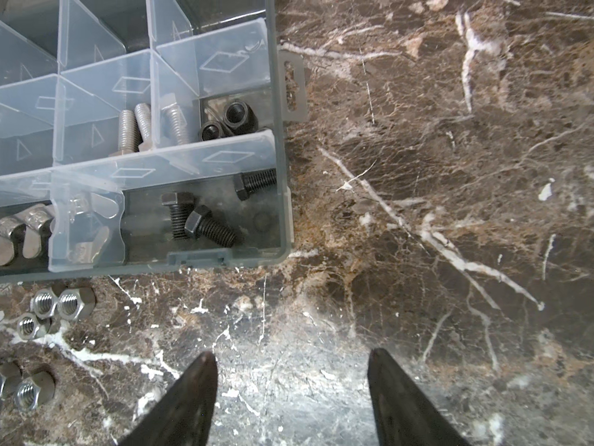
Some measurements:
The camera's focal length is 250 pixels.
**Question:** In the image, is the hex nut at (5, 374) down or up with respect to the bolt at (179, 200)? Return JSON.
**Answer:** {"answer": "down"}

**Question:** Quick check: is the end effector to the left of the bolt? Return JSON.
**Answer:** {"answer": false}

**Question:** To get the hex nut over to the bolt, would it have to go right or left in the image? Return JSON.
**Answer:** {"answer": "right"}

